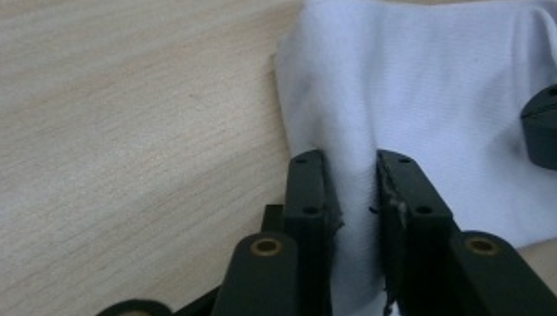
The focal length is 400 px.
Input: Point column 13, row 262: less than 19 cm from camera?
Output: yes
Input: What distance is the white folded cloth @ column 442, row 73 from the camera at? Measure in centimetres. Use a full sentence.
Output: The depth of the white folded cloth @ column 442, row 73 is 12.8 cm.
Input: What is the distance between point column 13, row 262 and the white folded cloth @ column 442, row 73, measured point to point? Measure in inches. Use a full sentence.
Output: The estimated distance from the white folded cloth @ column 442, row 73 to point column 13, row 262 is 5.1 in.
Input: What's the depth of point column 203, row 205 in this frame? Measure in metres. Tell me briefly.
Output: The depth of point column 203, row 205 is 0.107 m.
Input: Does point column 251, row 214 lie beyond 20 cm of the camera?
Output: no
